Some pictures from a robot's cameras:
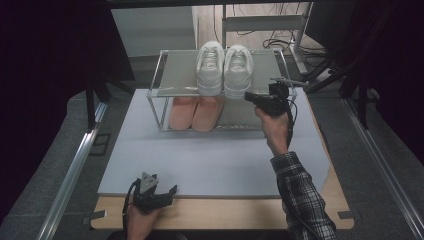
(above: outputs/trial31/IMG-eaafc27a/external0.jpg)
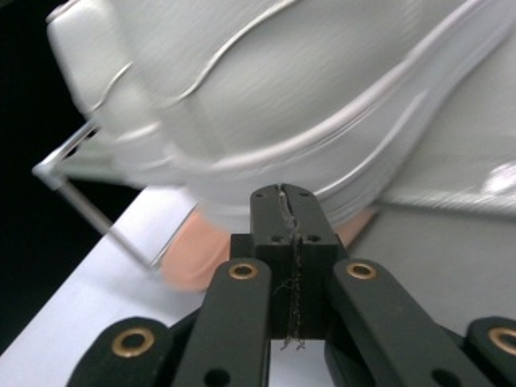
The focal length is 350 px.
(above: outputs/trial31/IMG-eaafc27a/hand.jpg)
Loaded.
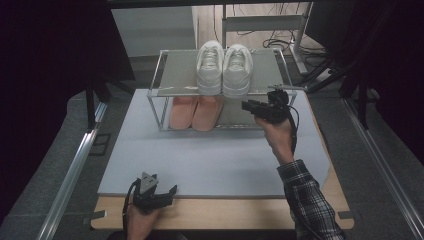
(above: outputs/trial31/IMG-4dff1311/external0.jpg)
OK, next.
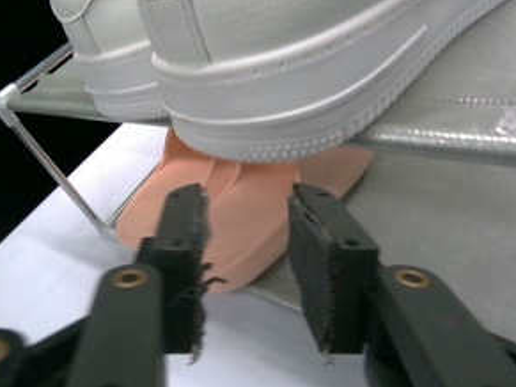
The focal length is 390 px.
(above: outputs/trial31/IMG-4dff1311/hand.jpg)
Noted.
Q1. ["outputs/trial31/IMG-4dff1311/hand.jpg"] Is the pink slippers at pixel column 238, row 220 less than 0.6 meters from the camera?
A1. yes

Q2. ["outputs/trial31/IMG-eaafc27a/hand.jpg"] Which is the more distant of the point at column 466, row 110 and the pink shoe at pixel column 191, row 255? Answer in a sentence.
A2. Between the point at column 466, row 110 and the pink shoe at pixel column 191, row 255, the more distant from the lens is the pink shoe at pixel column 191, row 255.

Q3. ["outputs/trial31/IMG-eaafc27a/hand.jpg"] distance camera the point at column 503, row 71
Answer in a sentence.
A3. The distance from the camera to the point at column 503, row 71 is 0.157 meters.

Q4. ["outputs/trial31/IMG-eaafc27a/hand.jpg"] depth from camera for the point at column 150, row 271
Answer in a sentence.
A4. The camera depth at the point at column 150, row 271 is 0.435 meters.

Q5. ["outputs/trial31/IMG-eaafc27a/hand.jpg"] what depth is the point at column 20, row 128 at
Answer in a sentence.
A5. Along the camera's viewing axis, the point at column 20, row 128 is 0.989 meters out.

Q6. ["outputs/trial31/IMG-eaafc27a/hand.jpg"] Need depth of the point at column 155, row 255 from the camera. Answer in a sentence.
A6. Judging by eye, the point at column 155, row 255 is 0.470 meters from the camera.

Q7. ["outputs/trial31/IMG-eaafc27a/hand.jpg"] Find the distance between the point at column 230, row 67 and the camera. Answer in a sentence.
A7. The point at column 230, row 67 has a depth from the camera of 0.101 meters.

